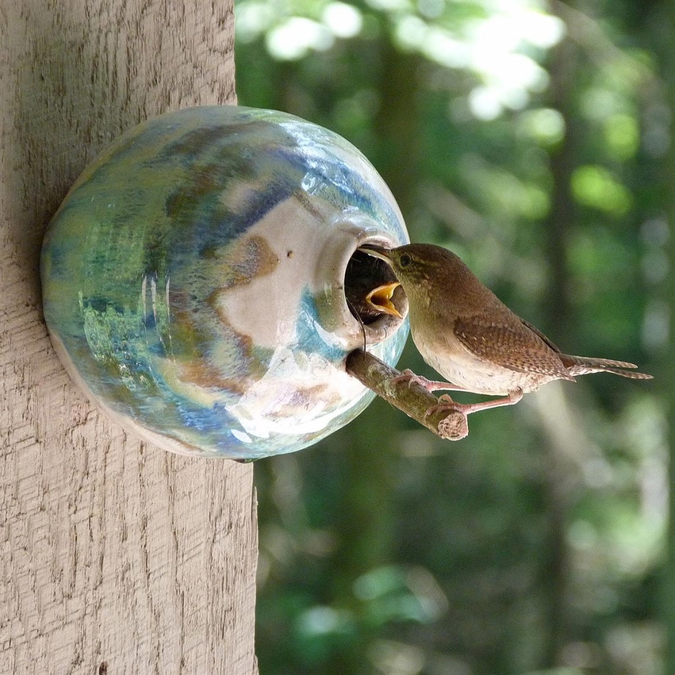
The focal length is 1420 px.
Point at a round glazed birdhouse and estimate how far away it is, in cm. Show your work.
Position in the image: (222, 281)
Edge pixels: (84, 389), (368, 163)
Size in pixels = √((368 − 84)² + (389 − 163)²) = 363 px
Actual size ≈ 14.5 cm
Depth = focal length × actual size ÷ size in pixels = 1420 × 14.5 ÷ 363 = 56.7 cm
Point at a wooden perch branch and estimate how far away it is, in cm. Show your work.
Position in the image: (406, 396)
Edge pixels: (348, 356), (466, 437)
Size in pixels = √((466 − 348)² + (437 − 356)²) = 143 px
Actual size ≈ 5.6 cm
Depth = focal length × actual size ÷ size in pixels = 1420 × 5.6 ÷ 143 = 55.6 cm
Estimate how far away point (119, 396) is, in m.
0.574
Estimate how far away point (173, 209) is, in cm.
55.8
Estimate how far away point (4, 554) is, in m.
0.583
